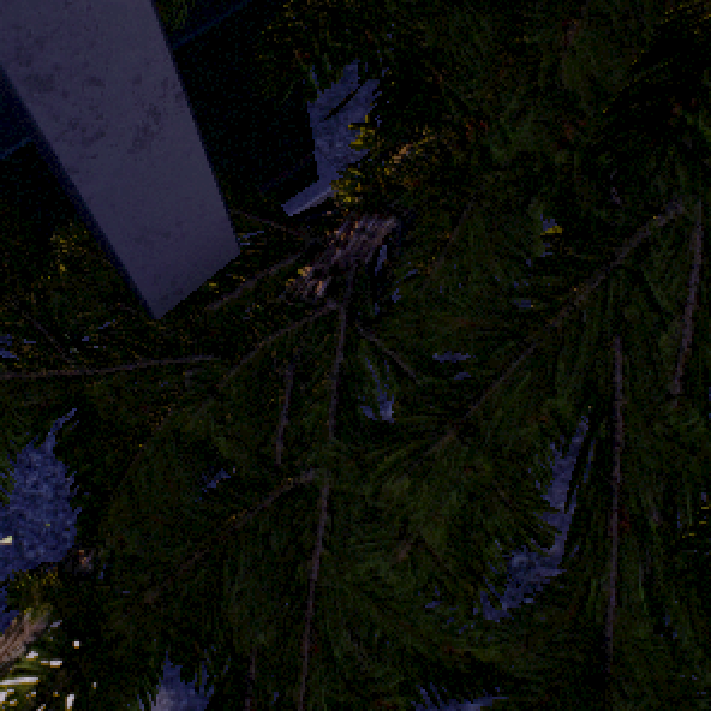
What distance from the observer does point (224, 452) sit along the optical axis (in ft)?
3.65

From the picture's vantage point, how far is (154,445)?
112cm

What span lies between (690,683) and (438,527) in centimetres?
42

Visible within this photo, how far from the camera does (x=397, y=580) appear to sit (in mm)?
1108

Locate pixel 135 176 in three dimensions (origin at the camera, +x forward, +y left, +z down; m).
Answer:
(0.92, 0.28, -0.22)

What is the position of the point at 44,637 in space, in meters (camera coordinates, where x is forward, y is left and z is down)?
(0.97, 0.41, 0.37)

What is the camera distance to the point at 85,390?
45.1 inches

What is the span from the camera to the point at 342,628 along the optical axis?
109 centimetres

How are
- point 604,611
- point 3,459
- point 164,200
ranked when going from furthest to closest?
1. point 604,611
2. point 3,459
3. point 164,200

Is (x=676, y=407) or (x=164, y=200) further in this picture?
(x=676, y=407)

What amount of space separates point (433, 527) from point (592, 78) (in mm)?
704

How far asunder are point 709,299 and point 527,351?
11.1 inches

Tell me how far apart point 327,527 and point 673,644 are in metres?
0.52

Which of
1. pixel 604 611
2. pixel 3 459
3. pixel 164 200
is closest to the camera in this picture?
pixel 164 200

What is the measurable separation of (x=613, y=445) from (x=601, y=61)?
57 cm

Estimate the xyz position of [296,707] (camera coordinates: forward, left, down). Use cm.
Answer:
(103, 9, 46)

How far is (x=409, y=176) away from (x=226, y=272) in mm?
316

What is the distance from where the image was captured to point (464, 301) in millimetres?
1134

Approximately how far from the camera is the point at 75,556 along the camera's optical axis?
1.03 meters

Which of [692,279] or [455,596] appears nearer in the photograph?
[455,596]

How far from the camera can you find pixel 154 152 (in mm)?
915

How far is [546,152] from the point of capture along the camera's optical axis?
1178mm

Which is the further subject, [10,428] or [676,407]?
[676,407]
